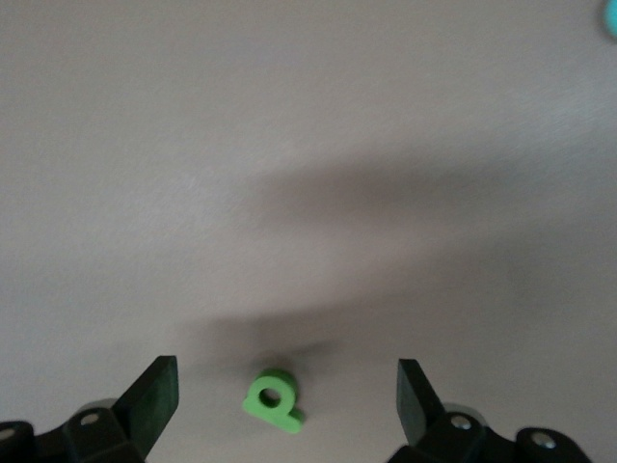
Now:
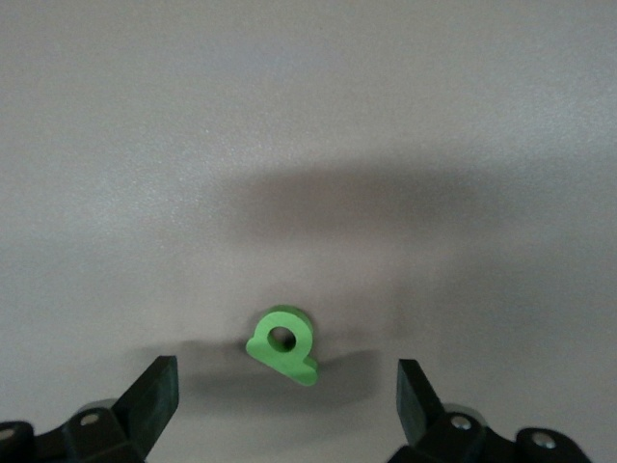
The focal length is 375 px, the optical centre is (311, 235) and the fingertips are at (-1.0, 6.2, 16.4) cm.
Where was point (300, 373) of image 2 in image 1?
[286, 423]
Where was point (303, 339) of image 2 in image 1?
[287, 396]
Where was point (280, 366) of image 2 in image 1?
[268, 417]
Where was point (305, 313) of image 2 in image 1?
[289, 374]
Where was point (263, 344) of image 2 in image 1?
[254, 402]
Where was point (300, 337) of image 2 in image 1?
[284, 395]
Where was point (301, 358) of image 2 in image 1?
[286, 411]
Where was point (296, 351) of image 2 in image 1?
[282, 406]
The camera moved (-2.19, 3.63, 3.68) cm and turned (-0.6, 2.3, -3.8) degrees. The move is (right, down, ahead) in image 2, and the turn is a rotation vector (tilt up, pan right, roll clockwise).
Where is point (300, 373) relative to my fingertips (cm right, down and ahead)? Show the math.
In image 1: (286, 423)
Lens distortion: small
Corrected for the turn = (286, 423) rotated by (0.6, -2.3, 3.8) degrees = (259, 416)
Disparity in y = 416 - 373 = 43 px
Pixels from centre = 416 - 235 = 181 px
Depth = (focal length * move down - pixels from centre * move ahead) / disparity = (375 * 3.63 - 181 * 3.68) / 43 = (1361.25 - 666.08) / 43 = 695.17 / 43 = 16.2 cm
Right of the camera = (x - centre x) * depth / focal length = (300 - 311) * 16.2 / 375 = -0.5 cm
Down from the camera = (y - centre y) * depth / focal length = (373 - 235) * 16.2 / 375 = 6.0 cm
From the fingertips = (right, down, depth) - fingertips = (-0.5, 6.0, 16.2) - (-1.0, 6.2, 16.4) = (0.5, -0.2, -0.2) cm
Would the fingertips close on that exact spot? yes
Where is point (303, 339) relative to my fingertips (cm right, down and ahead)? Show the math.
In image 1: (287, 396)
Lens distortion: small
Corrected for the turn = (287, 396) rotated by (0.6, -2.3, 3.8) degrees = (261, 390)
Disparity in y = 390 - 339 = 51 px
Pixels from centre = 390 - 235 = 155 px
Depth = (focal length * move down - pixels from centre * move ahead) / disparity = (375 * 3.63 - 155 * 3.68) / 51 = (1361.25 - 570.4) / 51 = 790.85 / 51 = 15.5 cm
Right of the camera = (x - centre x) * depth / focal length = (303 - 311) * 15.5 / 375 = -0.3 cm
Down from the camera = (y - centre y) * depth / focal length = (339 - 235) * 15.5 / 375 = 4.3 cm
From the fingertips = (right, down, depth) - fingertips = (-0.3, 4.3, 15.5) - (-1.0, 6.2, 16.4) = (0.7, -1.9, -0.9) cm
Would the fingertips close on that exact spot? no
